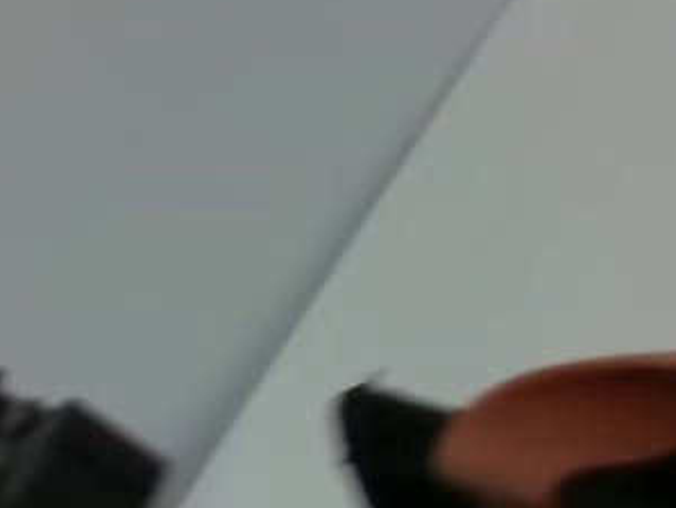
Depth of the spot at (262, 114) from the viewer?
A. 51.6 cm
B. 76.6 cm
B
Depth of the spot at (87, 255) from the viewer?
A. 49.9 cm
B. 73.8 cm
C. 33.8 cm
B
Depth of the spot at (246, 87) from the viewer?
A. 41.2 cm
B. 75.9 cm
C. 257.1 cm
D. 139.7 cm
B
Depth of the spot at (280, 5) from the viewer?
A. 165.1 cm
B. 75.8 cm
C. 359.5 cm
B
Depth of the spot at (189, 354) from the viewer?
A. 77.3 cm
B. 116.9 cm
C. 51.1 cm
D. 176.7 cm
A
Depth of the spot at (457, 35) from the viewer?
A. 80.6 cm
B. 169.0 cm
A
